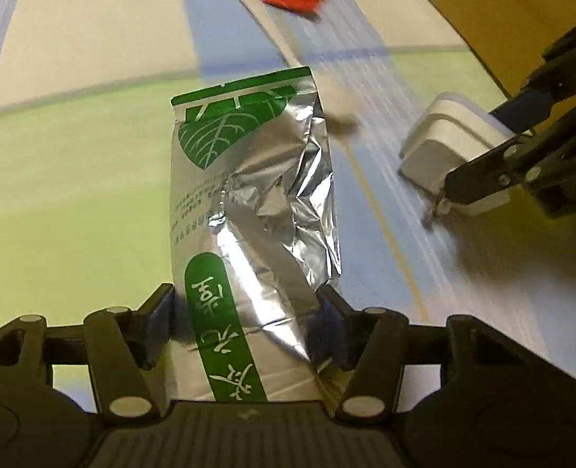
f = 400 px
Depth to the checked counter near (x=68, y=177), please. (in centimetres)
Close to 18.6 cm.
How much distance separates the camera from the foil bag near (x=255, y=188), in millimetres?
About 130 mm from the camera.
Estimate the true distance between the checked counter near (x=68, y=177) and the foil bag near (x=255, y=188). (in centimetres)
Looks like 12.0 cm.
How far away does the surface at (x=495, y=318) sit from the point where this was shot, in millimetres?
It's roughly 200 mm from the lens.
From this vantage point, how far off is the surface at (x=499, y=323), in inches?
Roughly 7.8 in from the viewpoint.
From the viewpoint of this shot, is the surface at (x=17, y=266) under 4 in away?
nope
